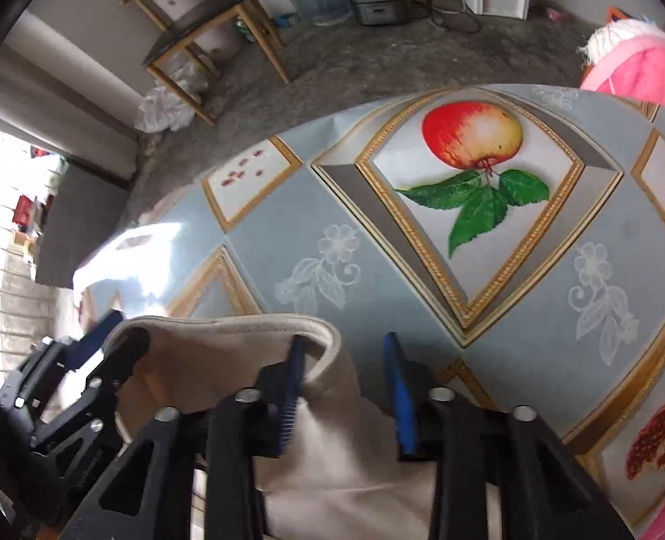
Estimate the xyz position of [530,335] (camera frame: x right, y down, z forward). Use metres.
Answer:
(0.078, 0.026, 0.087)

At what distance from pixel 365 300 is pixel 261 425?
6.8 centimetres

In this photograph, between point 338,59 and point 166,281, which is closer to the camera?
point 166,281

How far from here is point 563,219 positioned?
8.6 centimetres

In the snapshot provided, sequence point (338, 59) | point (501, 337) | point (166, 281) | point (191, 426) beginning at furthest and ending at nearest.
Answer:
point (338, 59) > point (166, 281) > point (501, 337) > point (191, 426)

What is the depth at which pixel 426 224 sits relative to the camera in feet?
0.37

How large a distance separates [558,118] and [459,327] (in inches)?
4.75

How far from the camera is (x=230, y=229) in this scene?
0.15 metres

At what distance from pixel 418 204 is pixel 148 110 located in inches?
48.43

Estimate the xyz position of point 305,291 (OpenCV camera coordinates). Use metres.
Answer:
(-0.012, 0.010, 0.128)

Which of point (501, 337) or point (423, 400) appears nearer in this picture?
point (423, 400)

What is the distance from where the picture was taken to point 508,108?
0.10 m

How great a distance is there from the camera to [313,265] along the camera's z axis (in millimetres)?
128

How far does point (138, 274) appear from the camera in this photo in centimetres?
17.5

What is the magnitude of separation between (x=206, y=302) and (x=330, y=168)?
0.10m

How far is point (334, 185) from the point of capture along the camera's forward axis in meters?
0.13

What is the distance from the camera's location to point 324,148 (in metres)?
0.14

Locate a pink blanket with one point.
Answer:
(646, 69)
